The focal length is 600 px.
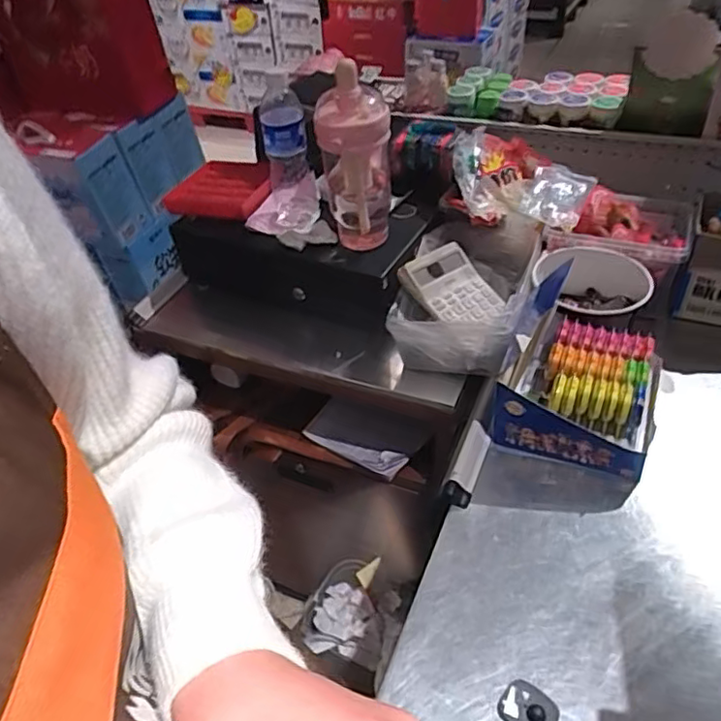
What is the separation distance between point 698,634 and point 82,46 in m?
1.424

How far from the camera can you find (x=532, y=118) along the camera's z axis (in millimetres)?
1160

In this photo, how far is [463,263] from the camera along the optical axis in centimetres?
90.0

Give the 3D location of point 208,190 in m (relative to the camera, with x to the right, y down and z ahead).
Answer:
(-0.271, -0.304, 1.079)

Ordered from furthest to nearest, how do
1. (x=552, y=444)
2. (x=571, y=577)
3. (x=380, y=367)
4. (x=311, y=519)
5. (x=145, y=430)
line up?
(x=311, y=519)
(x=380, y=367)
(x=552, y=444)
(x=571, y=577)
(x=145, y=430)

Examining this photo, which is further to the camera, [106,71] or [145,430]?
[106,71]

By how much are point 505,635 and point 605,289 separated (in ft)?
1.770

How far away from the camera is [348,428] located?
99.5cm

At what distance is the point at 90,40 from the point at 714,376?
1.288 meters

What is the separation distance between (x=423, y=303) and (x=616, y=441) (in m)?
0.308

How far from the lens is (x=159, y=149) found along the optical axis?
1.331 metres

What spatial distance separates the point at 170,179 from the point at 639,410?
3.601 ft

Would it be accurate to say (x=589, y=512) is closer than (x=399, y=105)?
Yes

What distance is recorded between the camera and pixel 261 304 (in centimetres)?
104.1

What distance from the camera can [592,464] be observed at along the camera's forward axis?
71.0 centimetres

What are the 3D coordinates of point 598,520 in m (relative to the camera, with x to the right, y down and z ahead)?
(0.260, 0.175, 0.660)

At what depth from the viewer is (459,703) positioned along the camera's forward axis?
543mm

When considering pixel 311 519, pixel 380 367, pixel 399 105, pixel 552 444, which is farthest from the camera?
pixel 399 105

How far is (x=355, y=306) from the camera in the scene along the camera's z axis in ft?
3.001

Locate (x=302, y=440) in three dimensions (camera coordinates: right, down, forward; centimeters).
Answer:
(-9.7, 13.5, 101.8)

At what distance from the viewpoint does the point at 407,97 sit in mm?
1337

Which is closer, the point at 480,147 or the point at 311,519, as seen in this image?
the point at 480,147

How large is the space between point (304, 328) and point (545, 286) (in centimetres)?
39.9
